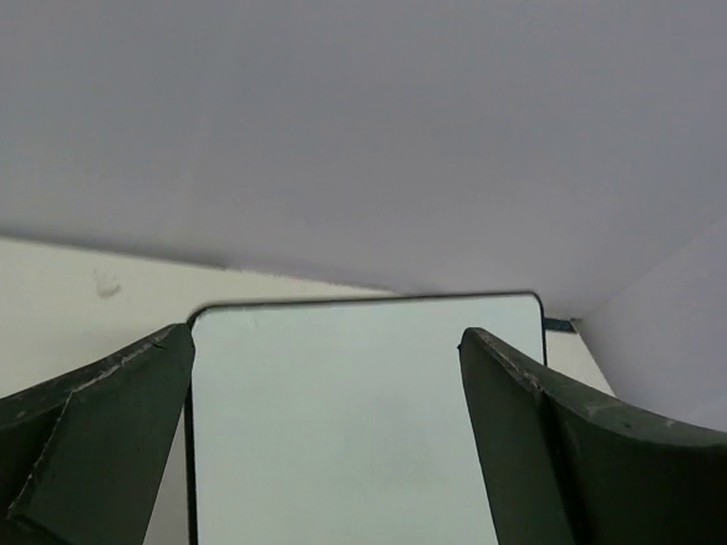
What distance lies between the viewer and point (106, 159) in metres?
0.477

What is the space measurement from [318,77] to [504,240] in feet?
1.314

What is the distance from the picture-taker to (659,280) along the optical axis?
0.894 meters

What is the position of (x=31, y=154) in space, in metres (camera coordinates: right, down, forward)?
(-0.318, -0.113, 0.452)

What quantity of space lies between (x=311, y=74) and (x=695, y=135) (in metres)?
0.518

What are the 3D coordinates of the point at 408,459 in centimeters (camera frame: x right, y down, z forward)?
(4.2, 17.2, 44.8)

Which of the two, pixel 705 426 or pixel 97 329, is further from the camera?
pixel 705 426

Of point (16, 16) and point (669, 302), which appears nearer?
point (16, 16)

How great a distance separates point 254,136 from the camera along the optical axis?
1.635ft

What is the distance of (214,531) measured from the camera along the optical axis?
0.340 metres

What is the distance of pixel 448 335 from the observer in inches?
19.14

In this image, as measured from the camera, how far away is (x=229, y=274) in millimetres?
636

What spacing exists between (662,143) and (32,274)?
777mm

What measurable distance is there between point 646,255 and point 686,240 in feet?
0.221

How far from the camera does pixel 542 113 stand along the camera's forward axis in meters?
0.566

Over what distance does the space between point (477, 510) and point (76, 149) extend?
53.6 cm

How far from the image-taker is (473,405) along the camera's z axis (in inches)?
5.72

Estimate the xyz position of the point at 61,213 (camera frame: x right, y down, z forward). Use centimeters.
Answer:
(-32.6, -6.4, 51.1)

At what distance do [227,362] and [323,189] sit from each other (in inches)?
11.13

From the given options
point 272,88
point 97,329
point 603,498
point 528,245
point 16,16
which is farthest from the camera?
point 528,245

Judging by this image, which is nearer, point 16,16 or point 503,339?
point 16,16

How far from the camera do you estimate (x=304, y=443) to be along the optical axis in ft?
1.270

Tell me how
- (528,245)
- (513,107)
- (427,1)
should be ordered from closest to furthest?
(427,1)
(513,107)
(528,245)
